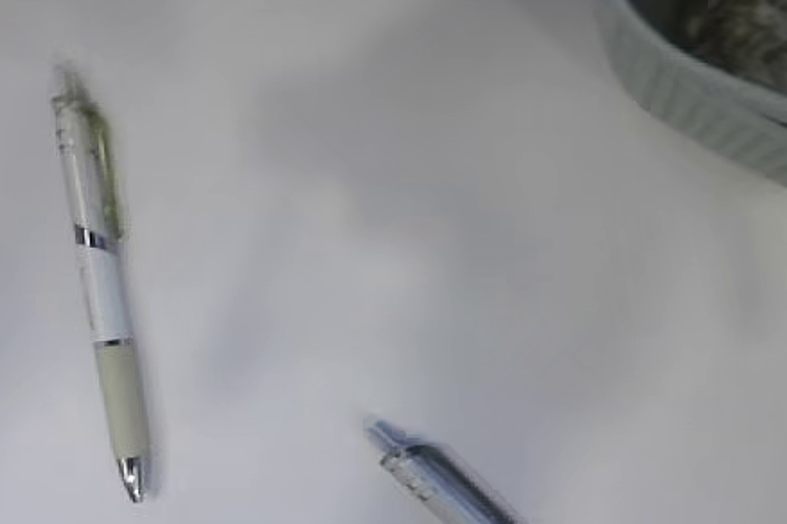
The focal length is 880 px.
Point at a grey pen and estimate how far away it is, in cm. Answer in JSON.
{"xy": [444, 494], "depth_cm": 28.0}
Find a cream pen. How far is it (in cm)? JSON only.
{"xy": [97, 282], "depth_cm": 29.6}
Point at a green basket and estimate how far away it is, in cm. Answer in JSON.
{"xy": [759, 121], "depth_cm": 18.9}
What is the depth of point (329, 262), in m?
0.293
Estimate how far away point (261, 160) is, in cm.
29.5
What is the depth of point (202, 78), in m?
0.298
